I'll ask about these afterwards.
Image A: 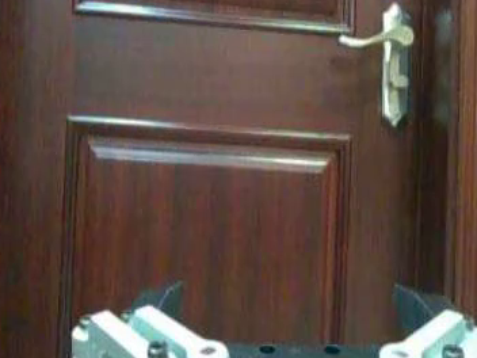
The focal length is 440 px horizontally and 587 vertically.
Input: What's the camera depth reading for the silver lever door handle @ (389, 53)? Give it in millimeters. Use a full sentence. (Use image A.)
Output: Looking through the camera, the silver lever door handle @ (389, 53) is about 683 millimetres away.
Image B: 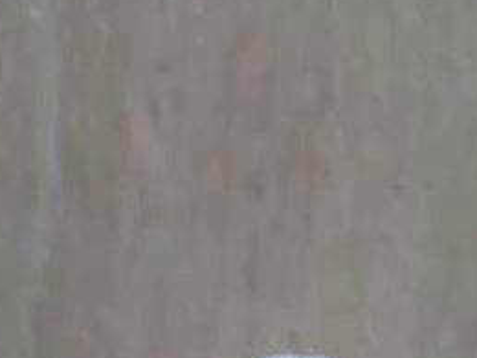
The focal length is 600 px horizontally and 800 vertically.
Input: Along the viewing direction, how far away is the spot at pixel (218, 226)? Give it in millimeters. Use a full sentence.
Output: From the look of it, the spot at pixel (218, 226) is 260 millimetres from the camera.
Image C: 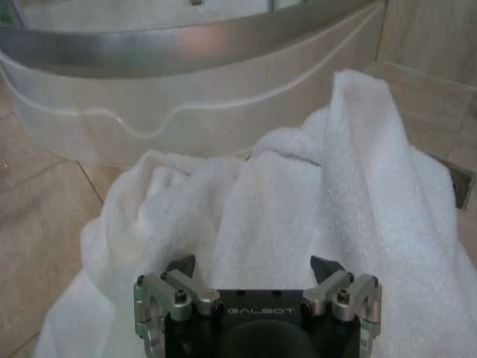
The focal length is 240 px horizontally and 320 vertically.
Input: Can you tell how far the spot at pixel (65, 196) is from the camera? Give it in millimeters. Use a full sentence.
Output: The estimated depth of the spot at pixel (65, 196) from the camera is 462 millimetres.
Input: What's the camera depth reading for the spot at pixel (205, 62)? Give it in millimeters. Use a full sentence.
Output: Seen from the camera, the spot at pixel (205, 62) lies at a depth of 433 millimetres.
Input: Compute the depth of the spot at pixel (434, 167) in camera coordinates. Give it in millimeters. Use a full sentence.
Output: Seen from the camera, the spot at pixel (434, 167) lies at a depth of 239 millimetres.
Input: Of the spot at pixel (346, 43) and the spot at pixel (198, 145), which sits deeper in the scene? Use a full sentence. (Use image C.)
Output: As for the spot at pixel (346, 43) and the spot at pixel (198, 145), the farther away is the spot at pixel (346, 43).
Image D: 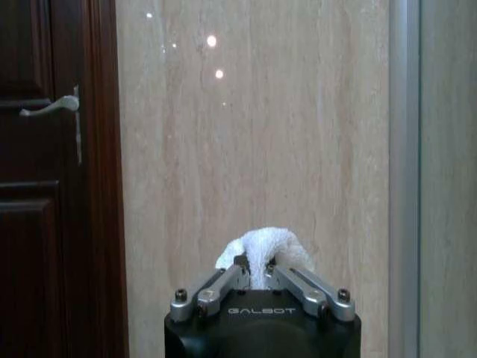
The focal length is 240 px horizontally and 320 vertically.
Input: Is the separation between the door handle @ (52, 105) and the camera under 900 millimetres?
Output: yes
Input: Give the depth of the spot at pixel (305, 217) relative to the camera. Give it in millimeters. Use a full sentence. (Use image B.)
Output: The spot at pixel (305, 217) sits 261 millimetres from the camera.
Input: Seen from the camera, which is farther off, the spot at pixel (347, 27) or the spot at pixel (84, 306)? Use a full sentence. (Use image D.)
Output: Between the spot at pixel (84, 306) and the spot at pixel (347, 27), the one that lies farther from the camera is the spot at pixel (84, 306).
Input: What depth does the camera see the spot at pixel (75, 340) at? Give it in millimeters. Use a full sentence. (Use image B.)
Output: The photo places the spot at pixel (75, 340) at a depth of 255 millimetres.
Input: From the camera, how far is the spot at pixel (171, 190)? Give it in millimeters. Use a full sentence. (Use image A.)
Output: Measured from the camera, the spot at pixel (171, 190) is 698 millimetres away.
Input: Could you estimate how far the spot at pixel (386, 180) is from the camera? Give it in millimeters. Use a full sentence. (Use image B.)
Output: The spot at pixel (386, 180) lies at roughly 263 millimetres from the camera.
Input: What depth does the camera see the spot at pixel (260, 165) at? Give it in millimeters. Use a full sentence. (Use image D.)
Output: From the look of it, the spot at pixel (260, 165) is 432 millimetres from the camera.
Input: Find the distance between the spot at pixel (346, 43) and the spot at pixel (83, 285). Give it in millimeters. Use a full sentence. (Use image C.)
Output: Between the spot at pixel (346, 43) and the spot at pixel (83, 285), the distance is 680 millimetres.
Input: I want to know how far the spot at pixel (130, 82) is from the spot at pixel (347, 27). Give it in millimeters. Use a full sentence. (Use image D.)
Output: The distance from the spot at pixel (130, 82) to the spot at pixel (347, 27) is 394 millimetres.
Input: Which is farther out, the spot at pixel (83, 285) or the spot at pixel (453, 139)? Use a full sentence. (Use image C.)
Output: Between the spot at pixel (83, 285) and the spot at pixel (453, 139), the object deeper in the scene is the spot at pixel (453, 139).
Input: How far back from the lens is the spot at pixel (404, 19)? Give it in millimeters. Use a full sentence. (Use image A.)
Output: The z-distance from the camera to the spot at pixel (404, 19) is 694 millimetres.
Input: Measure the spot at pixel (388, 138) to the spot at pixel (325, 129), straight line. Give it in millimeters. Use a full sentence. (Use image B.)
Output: The distance from the spot at pixel (388, 138) to the spot at pixel (325, 129) is 27 millimetres.
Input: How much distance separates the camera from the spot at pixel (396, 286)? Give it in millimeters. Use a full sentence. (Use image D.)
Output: The camera sees the spot at pixel (396, 286) at a depth of 415 millimetres.
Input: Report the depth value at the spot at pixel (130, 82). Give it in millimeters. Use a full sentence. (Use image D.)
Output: Relative to the camera, the spot at pixel (130, 82) sits at a depth of 431 millimetres.
